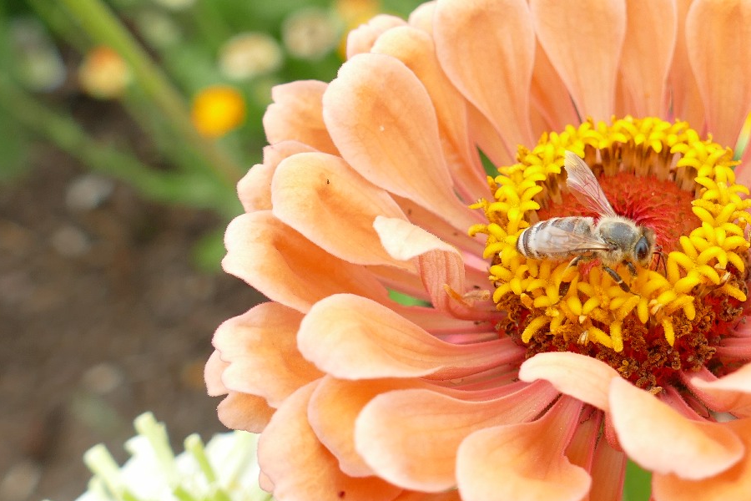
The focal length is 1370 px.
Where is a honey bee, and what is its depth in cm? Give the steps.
Position in the image: (590, 230)
Endpoints: (533, 224), (653, 253)
Apparent span = √((653 − 533)² + (253 − 224)²) = 123 px
Actual span ≈ 1.2 cm
Distance from the camera = focal length × actual span / apparent span = 1370 × 1.2 / 123 = 13.4 cm
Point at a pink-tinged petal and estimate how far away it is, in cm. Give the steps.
Position in the image: (389, 344)
Endpoints: (301, 331), (520, 359)
Apparent span = √((520 − 301)² + (359 − 331)²) = 221 px
Actual span ≈ 2.1 cm
Distance from the camera = focal length × actual span / apparent span = 1370 × 2.1 / 221 = 13.0 cm
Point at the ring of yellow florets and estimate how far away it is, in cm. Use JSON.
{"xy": [593, 287], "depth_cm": 13.9}
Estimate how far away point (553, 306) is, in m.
0.140
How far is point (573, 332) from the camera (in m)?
0.139
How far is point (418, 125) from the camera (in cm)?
14.8
